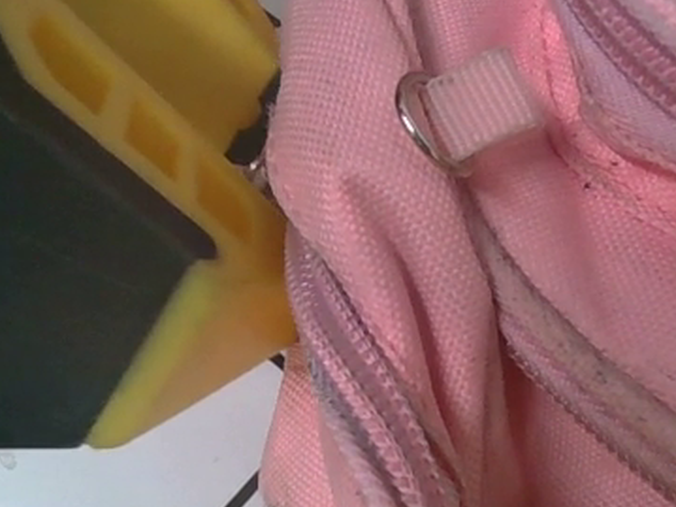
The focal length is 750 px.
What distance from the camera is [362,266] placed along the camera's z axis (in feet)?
0.274

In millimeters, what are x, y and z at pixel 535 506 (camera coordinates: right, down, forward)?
(28, 35, 100)

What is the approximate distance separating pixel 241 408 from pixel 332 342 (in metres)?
0.158

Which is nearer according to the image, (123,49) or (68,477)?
(123,49)

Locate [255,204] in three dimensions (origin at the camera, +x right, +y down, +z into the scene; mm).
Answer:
(-11, -6, 101)

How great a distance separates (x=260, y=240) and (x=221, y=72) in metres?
0.060

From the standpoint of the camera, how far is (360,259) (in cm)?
8.4

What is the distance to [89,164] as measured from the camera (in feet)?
0.245

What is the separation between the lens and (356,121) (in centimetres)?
9.0

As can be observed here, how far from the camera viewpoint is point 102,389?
0.300 feet

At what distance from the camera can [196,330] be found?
3.48 inches

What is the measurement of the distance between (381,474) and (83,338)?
3.7 centimetres

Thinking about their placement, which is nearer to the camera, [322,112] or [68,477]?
[322,112]

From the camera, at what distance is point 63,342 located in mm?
86

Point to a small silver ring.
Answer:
(418,114)

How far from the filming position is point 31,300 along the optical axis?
3.23 inches

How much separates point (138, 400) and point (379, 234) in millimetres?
36

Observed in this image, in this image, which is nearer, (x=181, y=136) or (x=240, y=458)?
(x=181, y=136)
